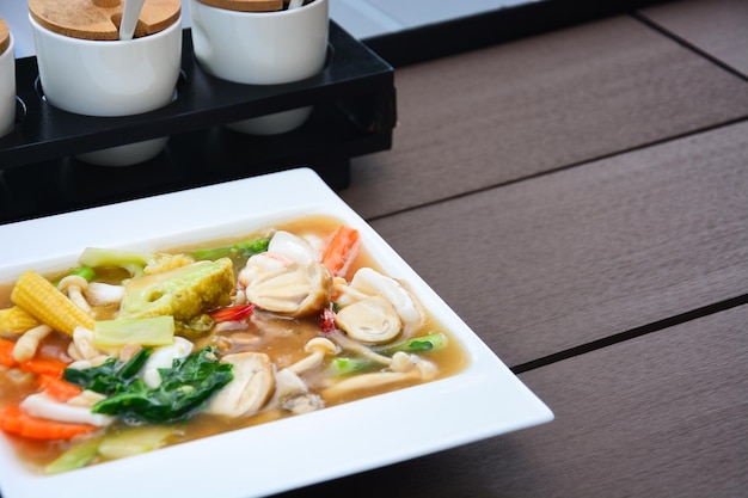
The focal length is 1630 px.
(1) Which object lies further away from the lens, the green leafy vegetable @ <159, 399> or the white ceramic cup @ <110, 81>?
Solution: Looks like the white ceramic cup.
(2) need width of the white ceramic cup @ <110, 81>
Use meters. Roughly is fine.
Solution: 0.08 meters, roughly.
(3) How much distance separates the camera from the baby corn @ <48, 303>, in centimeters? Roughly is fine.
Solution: Depth: 76 centimeters.
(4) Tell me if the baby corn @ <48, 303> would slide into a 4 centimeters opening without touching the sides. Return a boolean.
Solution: True
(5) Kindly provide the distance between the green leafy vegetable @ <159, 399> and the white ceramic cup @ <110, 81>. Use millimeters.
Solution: approx 222 millimeters
